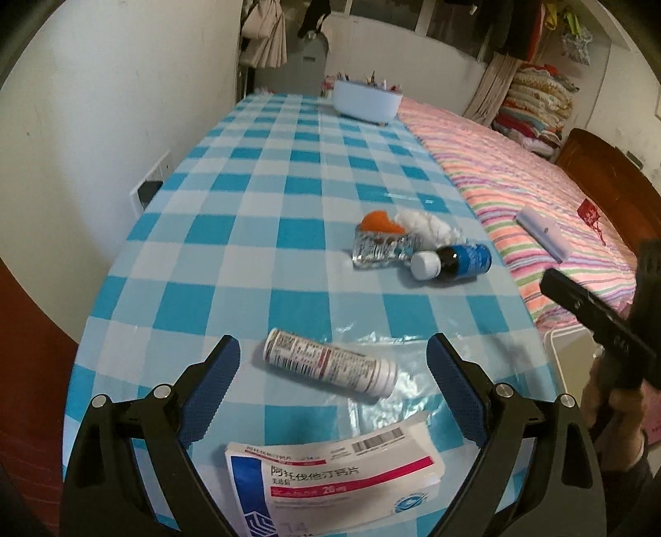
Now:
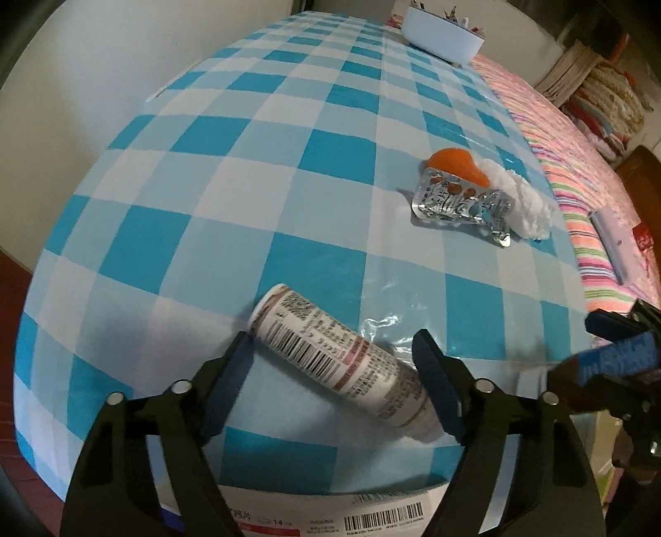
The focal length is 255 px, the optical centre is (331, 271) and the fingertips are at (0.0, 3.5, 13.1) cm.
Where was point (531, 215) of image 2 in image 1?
[441, 239]
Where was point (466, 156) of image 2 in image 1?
[384, 215]
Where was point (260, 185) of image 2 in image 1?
[255, 261]
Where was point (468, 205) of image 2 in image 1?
[392, 248]
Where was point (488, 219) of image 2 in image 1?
[410, 253]
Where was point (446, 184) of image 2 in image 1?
[372, 239]
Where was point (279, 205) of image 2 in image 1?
[270, 272]
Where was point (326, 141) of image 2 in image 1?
[290, 225]
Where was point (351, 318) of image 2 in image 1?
[327, 331]
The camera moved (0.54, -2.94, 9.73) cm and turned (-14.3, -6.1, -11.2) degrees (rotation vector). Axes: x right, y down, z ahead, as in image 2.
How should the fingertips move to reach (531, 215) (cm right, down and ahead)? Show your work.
Match in image 1: (441, 239)
Lens distortion: too large to triangulate
Depth by eye ≈ 16.9 cm
Right of the camera ≈ 17.6 cm
Down from the camera ≈ -5.0 cm
Offset = (right, down, depth) - fingertips = (17.6, -5.0, 16.9) - (0.0, 3.5, 13.1) = (17.6, -8.5, 3.8) cm
Between the fingers? no
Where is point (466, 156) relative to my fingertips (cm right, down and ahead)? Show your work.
Match in image 1: (384, 215)
Lens distortion: too large to triangulate
Depth by eye ≈ 17.3 cm
Right of the camera ≈ 11.1 cm
Down from the camera ≈ -9.5 cm
Offset = (right, down, depth) - fingertips = (11.1, -9.5, 17.3) - (0.0, 3.5, 13.1) = (11.1, -13.0, 4.2) cm
Between the fingers? no
